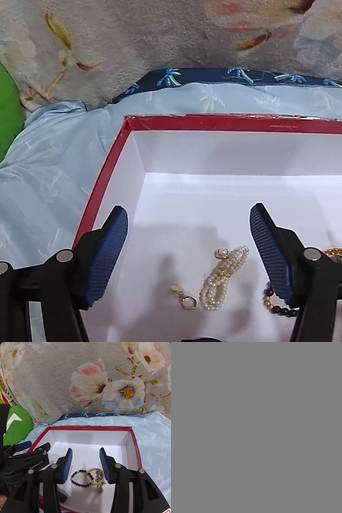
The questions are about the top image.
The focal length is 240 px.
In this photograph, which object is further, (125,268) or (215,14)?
(215,14)

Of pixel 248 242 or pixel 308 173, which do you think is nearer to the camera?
pixel 248 242

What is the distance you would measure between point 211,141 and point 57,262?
20.1 centimetres

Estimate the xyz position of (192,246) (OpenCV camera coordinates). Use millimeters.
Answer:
(21, 78, 236)

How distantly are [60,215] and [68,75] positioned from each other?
9.38 inches

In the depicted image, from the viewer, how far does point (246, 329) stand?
175 millimetres

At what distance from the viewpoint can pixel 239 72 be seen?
321mm

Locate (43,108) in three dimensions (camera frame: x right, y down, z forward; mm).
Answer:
(-256, -117, 416)

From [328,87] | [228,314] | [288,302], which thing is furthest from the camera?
[328,87]

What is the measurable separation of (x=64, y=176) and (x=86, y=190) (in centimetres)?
4.6

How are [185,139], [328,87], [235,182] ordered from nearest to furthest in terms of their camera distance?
1. [185,139]
2. [235,182]
3. [328,87]

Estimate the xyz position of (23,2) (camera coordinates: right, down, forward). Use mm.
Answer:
(-224, -236, 235)

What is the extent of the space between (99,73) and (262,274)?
1.199ft

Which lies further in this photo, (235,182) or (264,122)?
(235,182)

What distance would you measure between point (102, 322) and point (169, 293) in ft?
0.228

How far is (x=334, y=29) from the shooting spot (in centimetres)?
24.4

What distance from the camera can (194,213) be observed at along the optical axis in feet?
0.855

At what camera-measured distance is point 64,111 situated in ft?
1.344

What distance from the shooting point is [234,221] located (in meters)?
0.247

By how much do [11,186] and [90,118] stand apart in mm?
172

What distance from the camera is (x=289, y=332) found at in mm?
163

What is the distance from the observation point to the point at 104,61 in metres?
0.337

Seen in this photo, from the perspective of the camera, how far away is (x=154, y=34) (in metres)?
0.297
